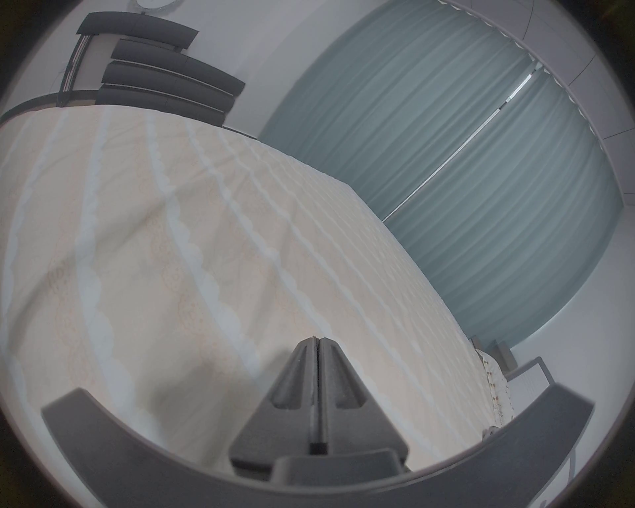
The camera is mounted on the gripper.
For my depth test, please say which of pixel (417, 128) and pixel (249, 252) is the farther object.
(A) pixel (417, 128)
(B) pixel (249, 252)
A
How far is pixel (385, 231) from where the picture was taken?
(A) 52.8 centimetres
(B) 81.9 centimetres
B
What depth does the camera see pixel (321, 224) at?
(A) 81.1 centimetres
(B) 32.8 centimetres
(C) 20.9 centimetres
(D) 51.6 centimetres
B
Estimate the distance that separates pixel (417, 128) and pixel (278, 268).
(A) 219.0 centimetres
(B) 108.4 centimetres
(C) 154.1 centimetres
C
Of the two, pixel (339, 150) and pixel (278, 268), which is closest to the camera?
(A) pixel (278, 268)
(B) pixel (339, 150)
A
From the camera, how far is pixel (359, 138)?
(A) 61.8 centimetres
(B) 126.9 centimetres
(C) 14.7 centimetres
(D) 30.1 centimetres
B
